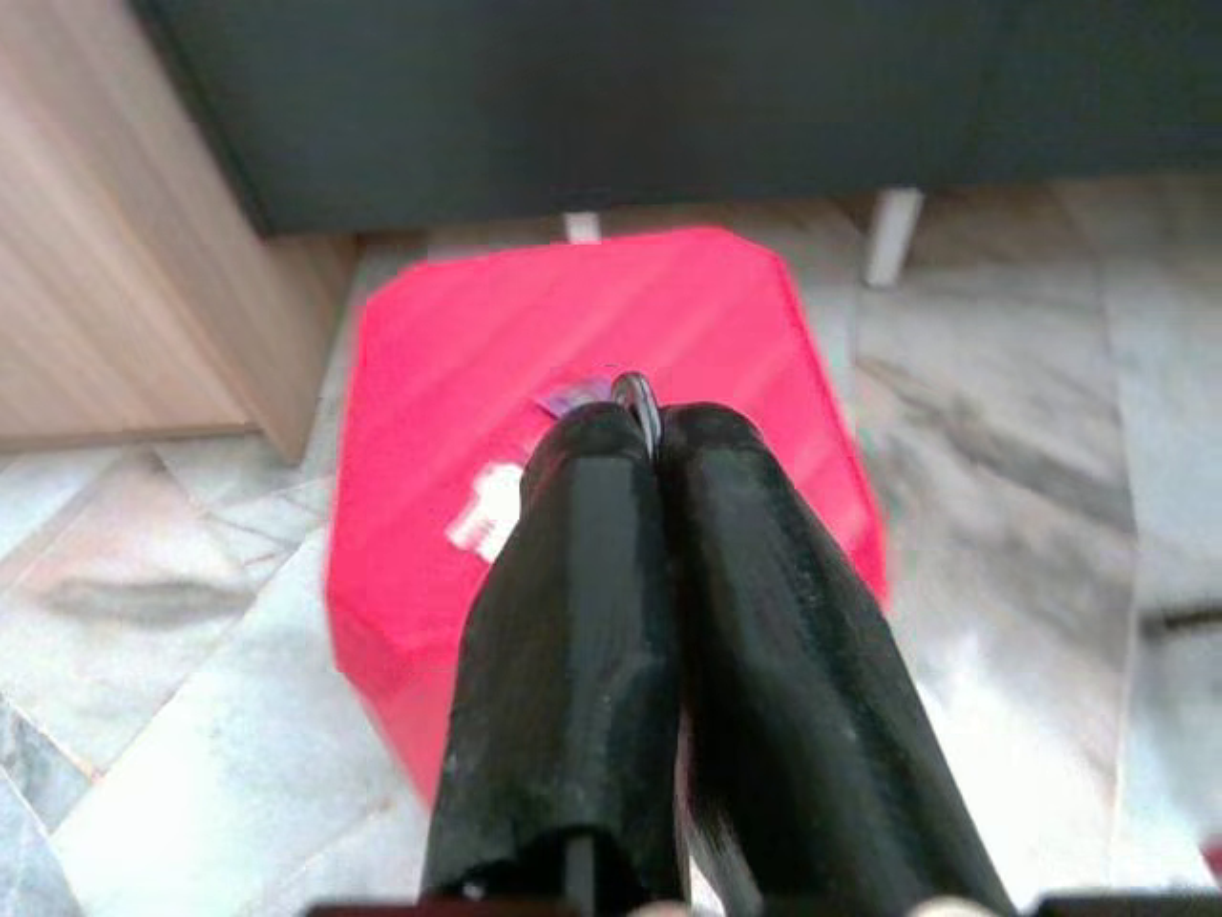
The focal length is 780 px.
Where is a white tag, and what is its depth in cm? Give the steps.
Location: (493, 507)
Edge pixels: (468, 550), (516, 464)
Apparent size = sqrt((516 - 468)^2 + (550 - 464)^2) = 98 px
Real size: about 4.8 cm
Depth = focal length * real size / apparent size = 780 * 4.8 / 98 = 38.2 cm
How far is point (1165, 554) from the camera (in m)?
0.80
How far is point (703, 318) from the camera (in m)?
0.43
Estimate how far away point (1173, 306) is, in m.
0.99
